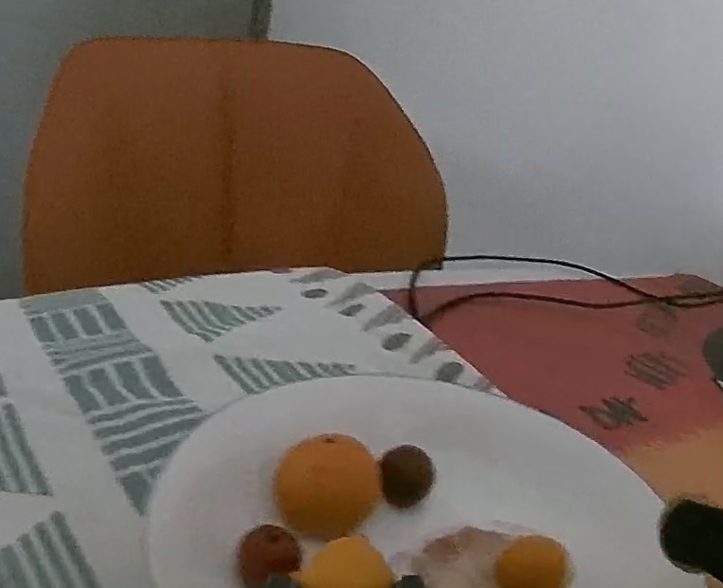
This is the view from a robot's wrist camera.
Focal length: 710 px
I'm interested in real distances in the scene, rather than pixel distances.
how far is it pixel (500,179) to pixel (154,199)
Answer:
0.596 m
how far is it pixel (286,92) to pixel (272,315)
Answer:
0.402 m
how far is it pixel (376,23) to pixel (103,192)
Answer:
0.854 m
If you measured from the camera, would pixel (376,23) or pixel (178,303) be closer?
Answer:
Pixel (178,303)
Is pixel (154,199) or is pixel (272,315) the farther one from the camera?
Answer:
Pixel (154,199)
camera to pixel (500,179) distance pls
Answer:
1.092 m
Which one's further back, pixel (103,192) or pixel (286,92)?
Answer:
Pixel (286,92)
